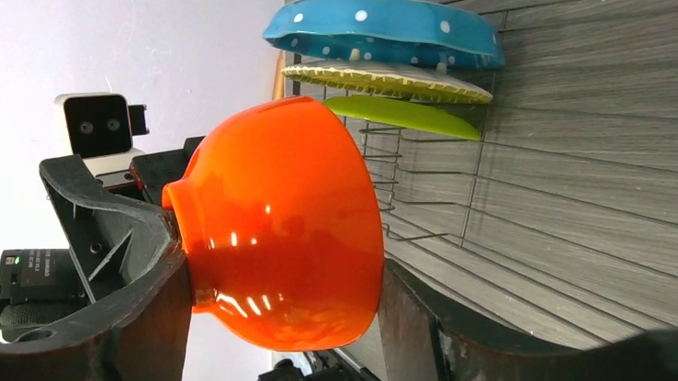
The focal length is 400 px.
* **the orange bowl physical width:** 6.6 centimeters
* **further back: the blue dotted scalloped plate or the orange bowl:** the blue dotted scalloped plate
